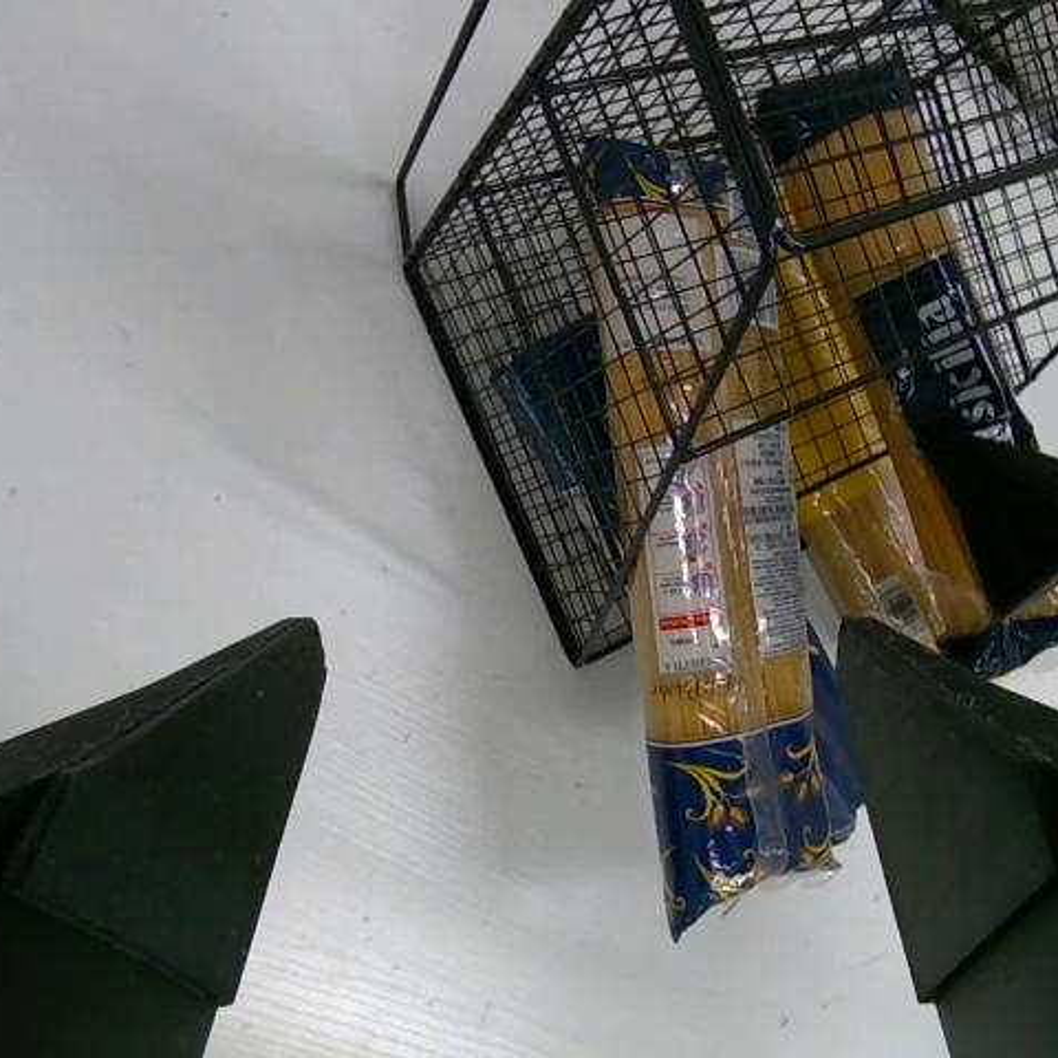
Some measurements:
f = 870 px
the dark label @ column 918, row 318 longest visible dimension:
6.9 centimeters
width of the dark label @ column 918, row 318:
4.0 centimeters
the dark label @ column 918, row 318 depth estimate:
34.2 centimeters
